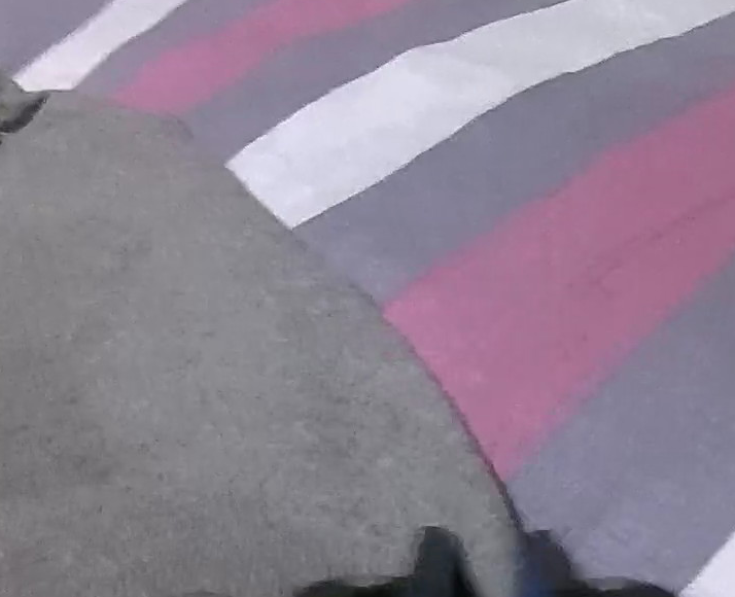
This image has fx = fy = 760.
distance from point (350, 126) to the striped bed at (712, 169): 4.7 inches
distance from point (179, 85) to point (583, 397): 7.9 inches
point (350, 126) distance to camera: 9.9 inches
